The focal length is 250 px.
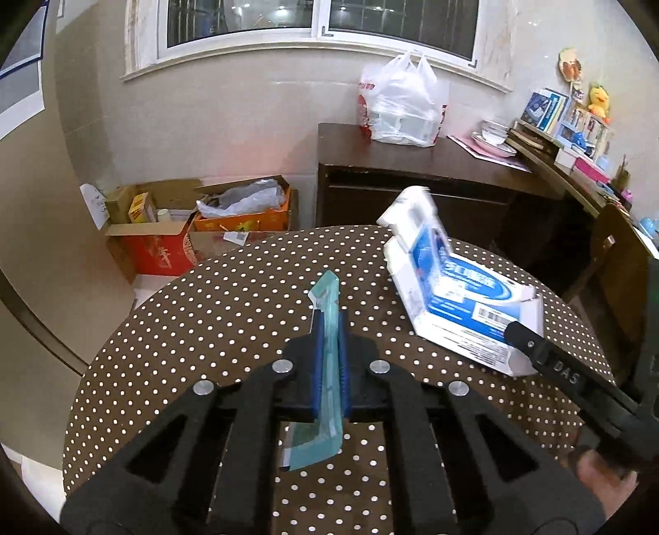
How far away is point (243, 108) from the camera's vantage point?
783 millimetres

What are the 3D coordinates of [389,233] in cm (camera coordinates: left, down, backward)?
(-6.4, -2.3, -27.9)

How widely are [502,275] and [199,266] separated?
32.3 cm

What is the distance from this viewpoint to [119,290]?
787 mm

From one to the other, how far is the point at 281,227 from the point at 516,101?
1145mm

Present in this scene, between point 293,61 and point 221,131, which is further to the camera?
point 221,131

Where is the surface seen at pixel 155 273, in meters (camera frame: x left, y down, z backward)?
(0.852, 0.089, -1.015)

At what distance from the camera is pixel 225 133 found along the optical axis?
0.839 meters

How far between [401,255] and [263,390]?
13.9cm

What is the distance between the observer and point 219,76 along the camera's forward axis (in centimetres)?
67.9

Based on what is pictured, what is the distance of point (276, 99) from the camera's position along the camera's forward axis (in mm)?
774

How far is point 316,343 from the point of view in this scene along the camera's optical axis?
9.3cm

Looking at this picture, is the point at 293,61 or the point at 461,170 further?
the point at 293,61

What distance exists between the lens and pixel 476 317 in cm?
19.5

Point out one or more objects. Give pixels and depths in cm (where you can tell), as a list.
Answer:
- teal wrapper (328, 329)
- polka-dot bench (198, 313): 18.7 cm

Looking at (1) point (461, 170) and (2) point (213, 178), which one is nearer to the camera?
(1) point (461, 170)

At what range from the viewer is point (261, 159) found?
0.934 metres

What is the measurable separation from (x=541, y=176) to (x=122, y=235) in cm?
170.9
